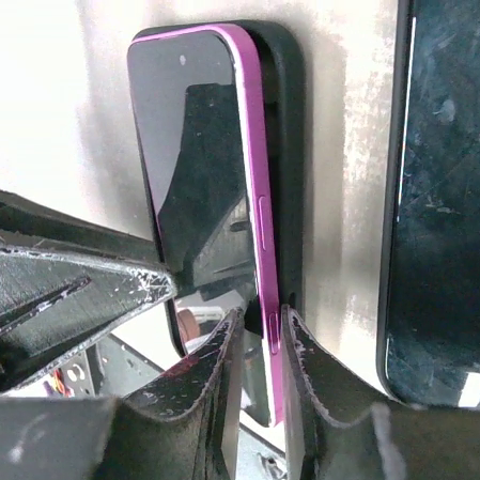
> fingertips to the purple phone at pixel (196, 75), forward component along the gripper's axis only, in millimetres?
45 mm
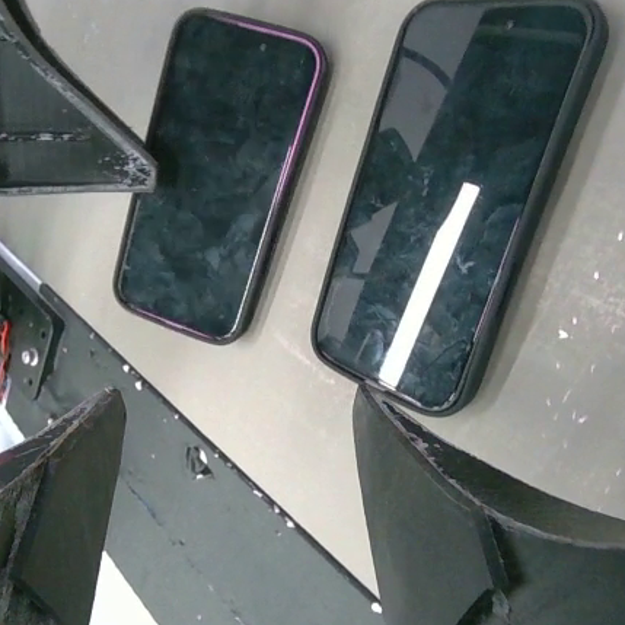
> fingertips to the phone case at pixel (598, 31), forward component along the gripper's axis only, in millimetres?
104 mm
